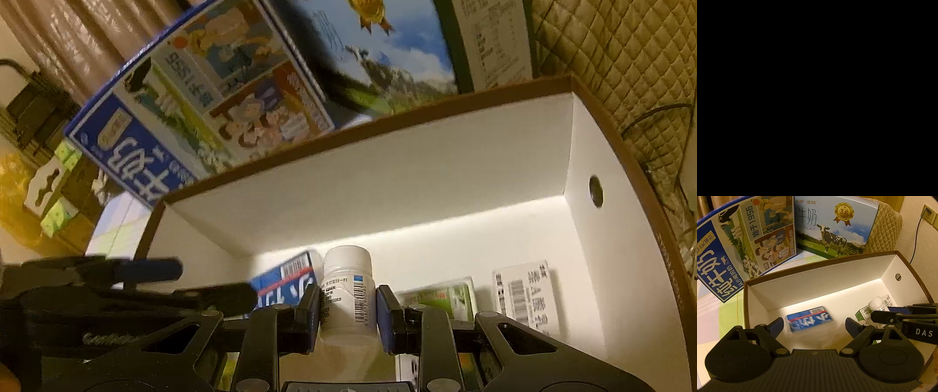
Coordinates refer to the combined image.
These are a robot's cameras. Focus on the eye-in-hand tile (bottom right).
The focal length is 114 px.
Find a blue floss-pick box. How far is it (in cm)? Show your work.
Position in the image: (809, 318)
Endpoints: (789, 324), (828, 313)
Size in pixels = √((828 − 789)² + (324 − 313)²) = 41 px
Real size ≈ 7.8 cm
Distance = focal length × real size ÷ size in pixels = 114 × 7.8 ÷ 41 = 21.7 cm
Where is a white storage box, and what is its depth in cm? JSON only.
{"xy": [811, 285], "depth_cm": 21.2}
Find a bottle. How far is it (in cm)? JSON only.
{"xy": [877, 303], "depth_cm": 16.1}
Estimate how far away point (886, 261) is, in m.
0.23
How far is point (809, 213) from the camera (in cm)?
24.7
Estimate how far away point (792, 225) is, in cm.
25.1
